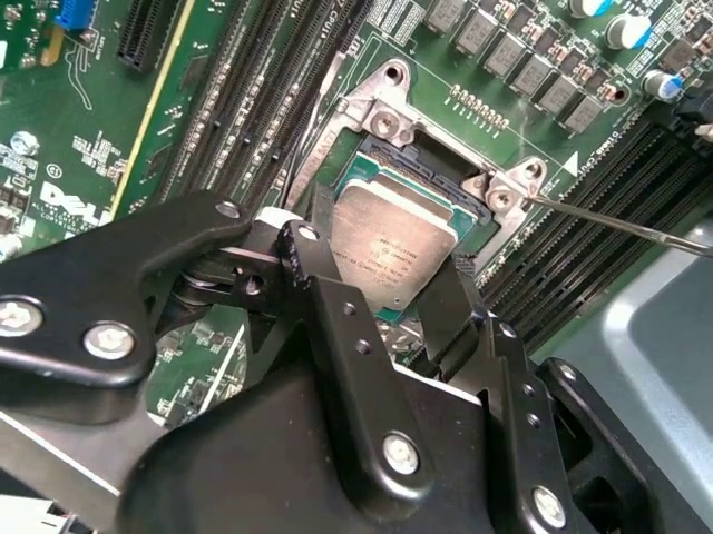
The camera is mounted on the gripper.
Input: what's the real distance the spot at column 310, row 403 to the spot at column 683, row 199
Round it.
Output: Best guess: 15cm.
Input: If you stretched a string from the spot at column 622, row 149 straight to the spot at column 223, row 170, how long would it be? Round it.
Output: I'd say 13cm.
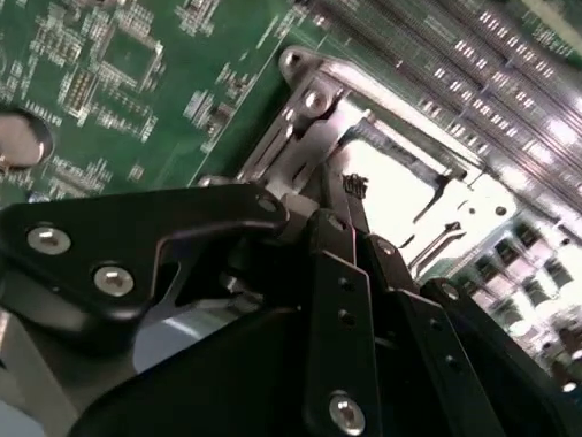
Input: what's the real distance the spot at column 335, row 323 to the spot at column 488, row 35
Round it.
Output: Best guess: 11cm.
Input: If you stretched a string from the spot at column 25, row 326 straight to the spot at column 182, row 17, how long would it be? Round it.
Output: I'd say 11cm.
